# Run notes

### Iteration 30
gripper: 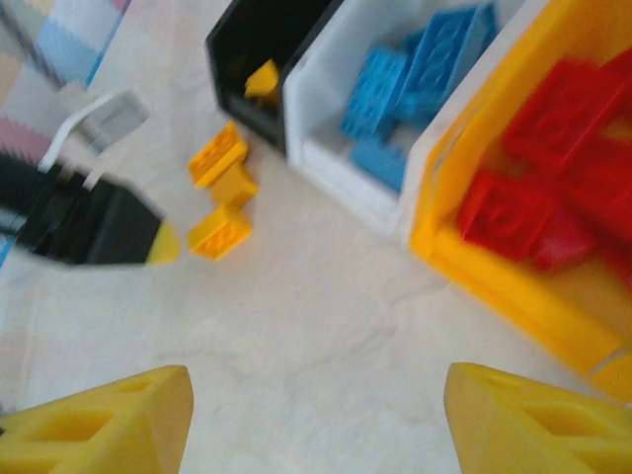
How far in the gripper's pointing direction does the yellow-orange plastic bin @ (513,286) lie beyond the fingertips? 0.087 m

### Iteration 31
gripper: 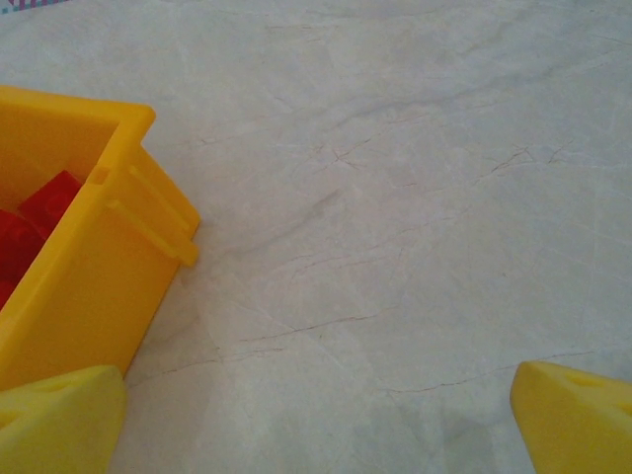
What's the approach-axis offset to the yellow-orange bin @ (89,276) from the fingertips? 0.052 m
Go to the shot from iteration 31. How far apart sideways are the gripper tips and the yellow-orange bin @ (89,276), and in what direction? left: 0.083 m
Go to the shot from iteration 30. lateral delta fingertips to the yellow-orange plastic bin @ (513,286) right: 0.094 m
